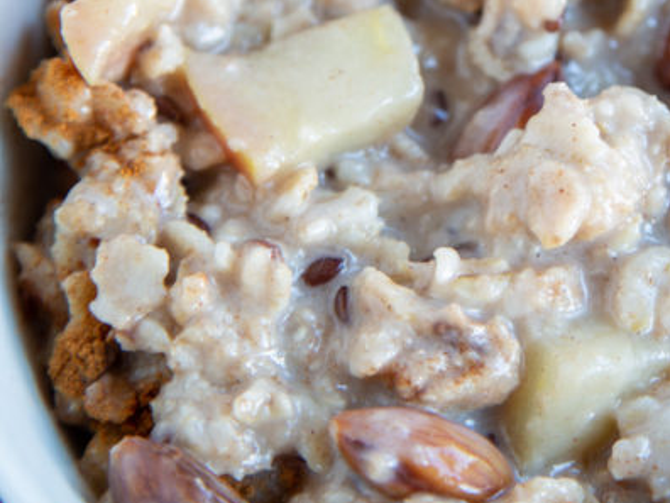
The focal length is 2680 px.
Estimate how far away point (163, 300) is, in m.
0.286
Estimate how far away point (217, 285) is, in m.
0.286
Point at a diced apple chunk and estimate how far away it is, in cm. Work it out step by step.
Location: (310, 92)
Edges: (207, 119), (417, 63)
Size in the image = sqrt((417 - 207)^2 + (119 - 63)^2) = 217 px
Real size ≈ 2.4 cm
Distance = focal length * real size / size in the image = 2680 * 2.4 / 217 = 29.6 cm
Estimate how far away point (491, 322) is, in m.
0.283
